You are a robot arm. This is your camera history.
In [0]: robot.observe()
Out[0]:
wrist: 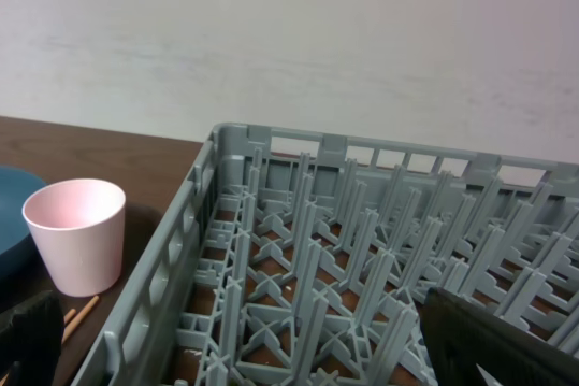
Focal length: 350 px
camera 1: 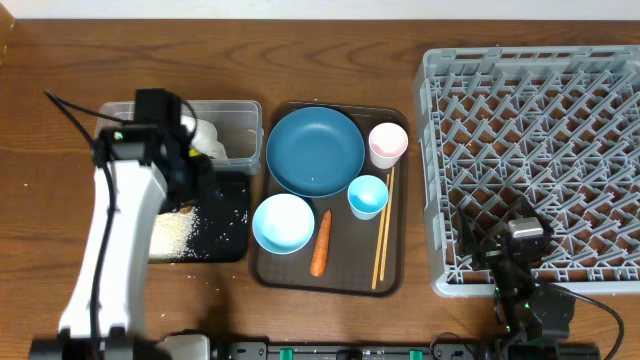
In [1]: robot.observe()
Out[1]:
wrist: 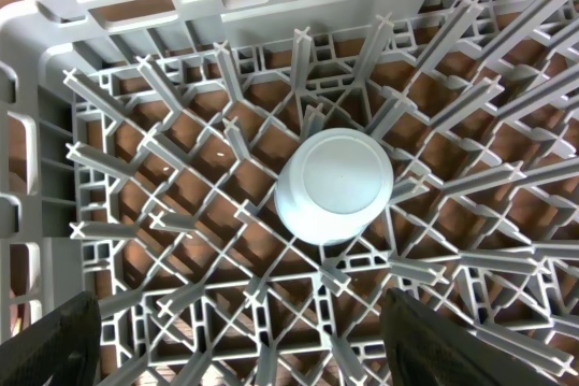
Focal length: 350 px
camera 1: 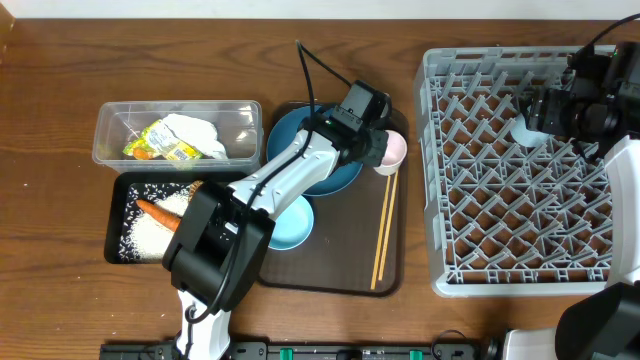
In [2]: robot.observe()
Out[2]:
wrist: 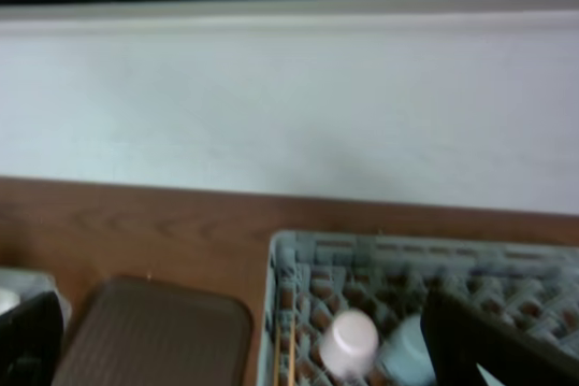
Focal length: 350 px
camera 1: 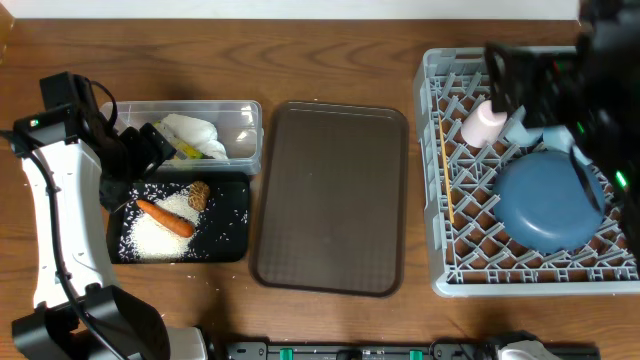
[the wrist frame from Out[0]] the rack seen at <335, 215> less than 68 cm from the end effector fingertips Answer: Yes
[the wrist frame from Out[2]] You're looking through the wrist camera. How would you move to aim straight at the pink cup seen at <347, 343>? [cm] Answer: Right by 12.9 cm; down by 28.8 cm
